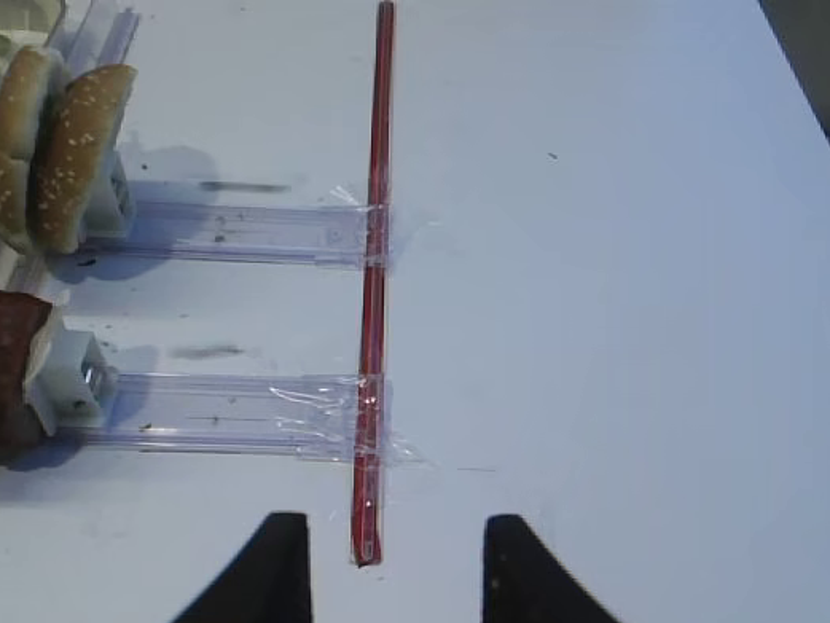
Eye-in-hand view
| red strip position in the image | [370, 319] |
